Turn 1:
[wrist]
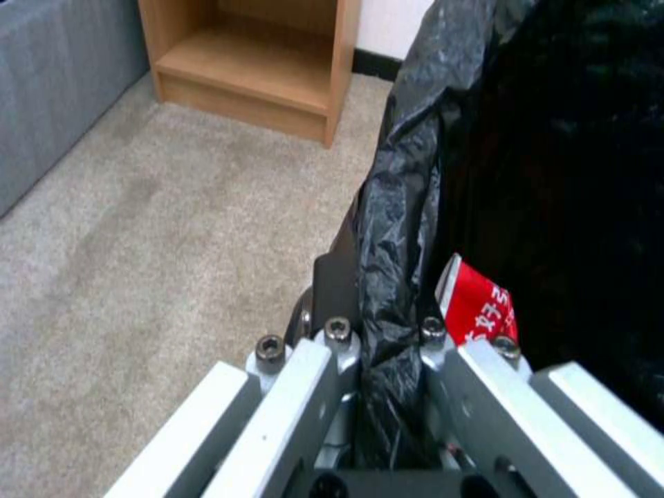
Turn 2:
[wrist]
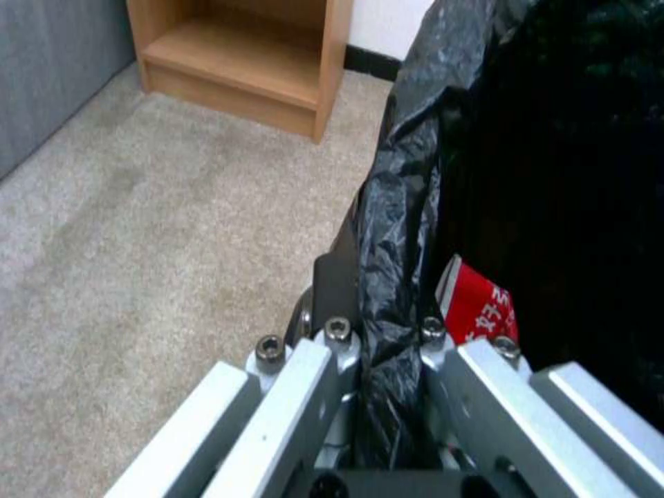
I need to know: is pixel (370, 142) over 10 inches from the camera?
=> Yes.
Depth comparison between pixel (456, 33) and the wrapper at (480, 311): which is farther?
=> wrapper at (480, 311)
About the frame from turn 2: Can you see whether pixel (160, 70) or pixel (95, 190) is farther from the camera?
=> pixel (160, 70)
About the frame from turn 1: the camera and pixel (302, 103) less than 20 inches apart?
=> No.
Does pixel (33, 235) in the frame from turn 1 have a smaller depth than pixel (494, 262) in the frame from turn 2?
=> No.
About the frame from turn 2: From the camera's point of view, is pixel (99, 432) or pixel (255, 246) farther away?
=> pixel (255, 246)
